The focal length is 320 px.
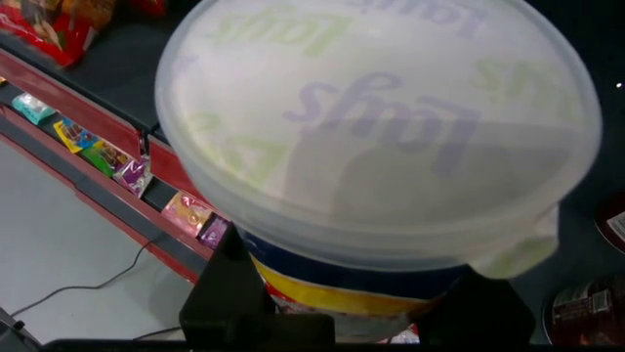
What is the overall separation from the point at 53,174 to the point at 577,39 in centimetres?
164.4

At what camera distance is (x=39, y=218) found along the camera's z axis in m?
1.260

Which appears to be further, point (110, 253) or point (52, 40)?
point (110, 253)

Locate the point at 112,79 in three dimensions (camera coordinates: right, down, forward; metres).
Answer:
(-0.241, -0.119, 0.389)

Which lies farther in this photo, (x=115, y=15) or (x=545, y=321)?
(x=115, y=15)

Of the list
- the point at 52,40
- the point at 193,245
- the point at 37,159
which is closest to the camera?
the point at 52,40

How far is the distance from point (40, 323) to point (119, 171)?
74.9 centimetres

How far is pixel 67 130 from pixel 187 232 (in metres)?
0.441

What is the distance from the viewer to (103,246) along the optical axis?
120.4 centimetres

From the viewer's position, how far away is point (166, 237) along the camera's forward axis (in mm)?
1132

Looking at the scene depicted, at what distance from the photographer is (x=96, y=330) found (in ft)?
3.593

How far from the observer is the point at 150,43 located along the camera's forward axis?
0.431 metres

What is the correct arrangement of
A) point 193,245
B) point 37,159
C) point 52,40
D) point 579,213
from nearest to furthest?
point 579,213
point 52,40
point 193,245
point 37,159

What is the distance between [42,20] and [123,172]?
469 millimetres

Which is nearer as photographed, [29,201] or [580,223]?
[580,223]

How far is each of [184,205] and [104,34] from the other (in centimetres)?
40.2

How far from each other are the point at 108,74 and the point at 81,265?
1.085 meters

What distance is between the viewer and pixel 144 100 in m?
0.370

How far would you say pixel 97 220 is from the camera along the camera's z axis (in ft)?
4.082

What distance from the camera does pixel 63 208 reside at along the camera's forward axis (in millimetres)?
1271

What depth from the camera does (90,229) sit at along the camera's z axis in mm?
1232

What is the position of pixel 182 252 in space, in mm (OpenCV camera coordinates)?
(-445, 258, 1110)

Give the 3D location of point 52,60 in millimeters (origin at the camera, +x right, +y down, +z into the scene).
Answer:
(-329, -150, 407)
